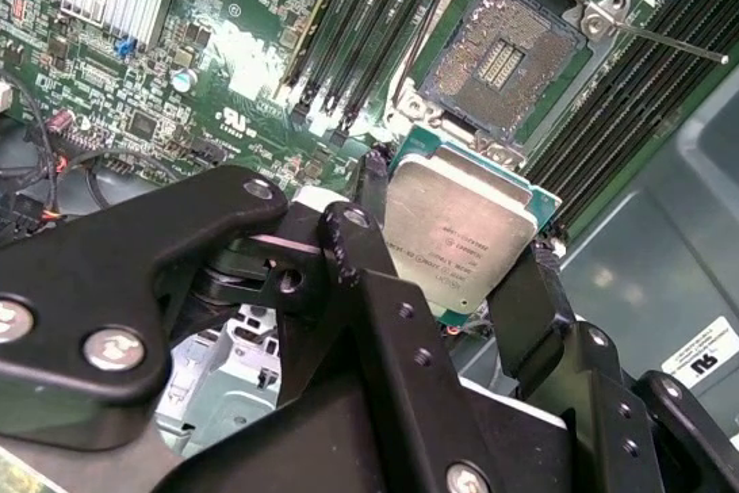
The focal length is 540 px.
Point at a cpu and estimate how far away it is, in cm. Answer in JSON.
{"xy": [458, 236], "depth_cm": 14.7}
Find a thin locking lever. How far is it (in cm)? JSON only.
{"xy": [672, 44], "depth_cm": 19.1}
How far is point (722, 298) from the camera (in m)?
0.19
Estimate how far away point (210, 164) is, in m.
0.27
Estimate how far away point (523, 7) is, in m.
0.22
